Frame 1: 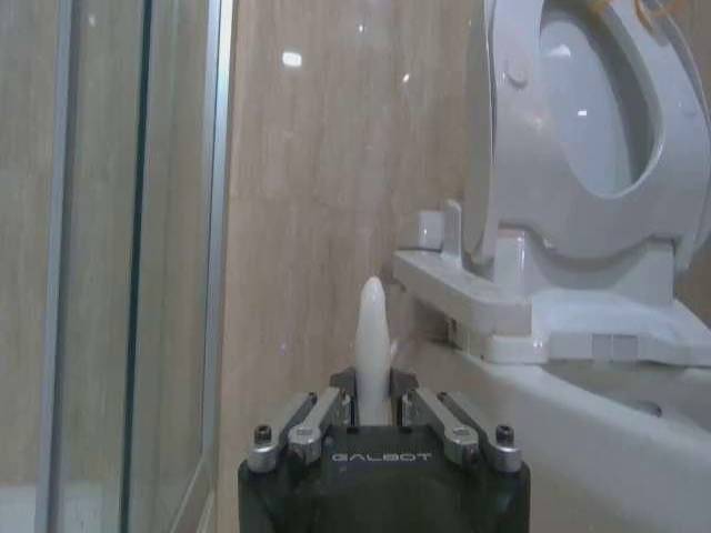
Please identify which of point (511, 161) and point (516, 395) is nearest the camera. Point (516, 395).
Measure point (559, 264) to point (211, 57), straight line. 74.5 cm.
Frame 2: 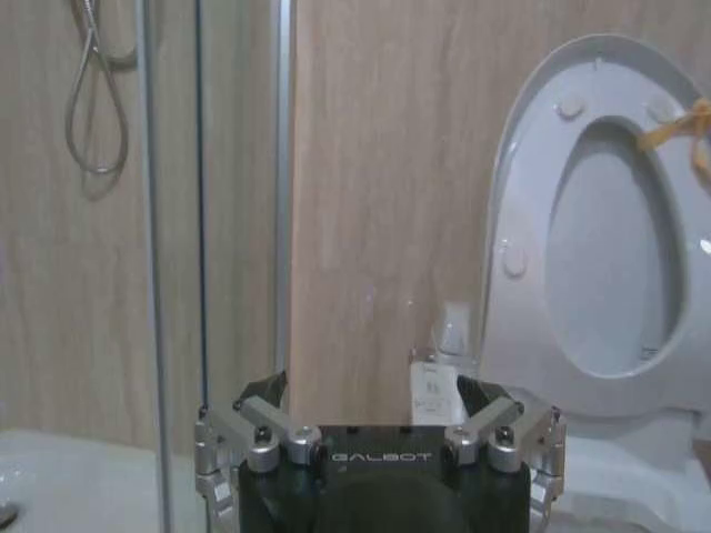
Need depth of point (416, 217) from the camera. 90.6 cm.
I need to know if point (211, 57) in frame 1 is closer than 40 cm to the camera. No.
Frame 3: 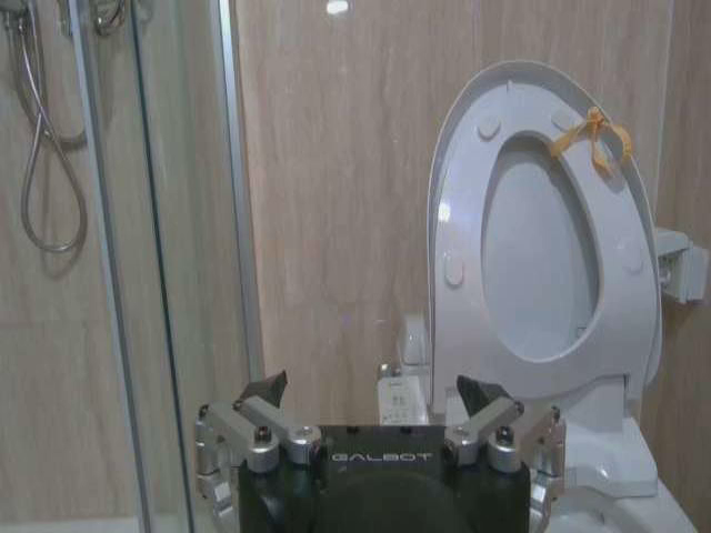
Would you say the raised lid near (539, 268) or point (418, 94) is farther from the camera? Point (418, 94).
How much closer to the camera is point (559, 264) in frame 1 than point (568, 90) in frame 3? 9.1 cm.
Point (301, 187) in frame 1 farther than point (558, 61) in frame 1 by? 18.4 cm.
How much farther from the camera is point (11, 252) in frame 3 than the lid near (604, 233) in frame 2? 33.7 cm.
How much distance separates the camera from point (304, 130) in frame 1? 81.9 cm.
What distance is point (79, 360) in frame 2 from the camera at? 100.4 cm.
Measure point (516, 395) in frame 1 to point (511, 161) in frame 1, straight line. 25.5 cm.
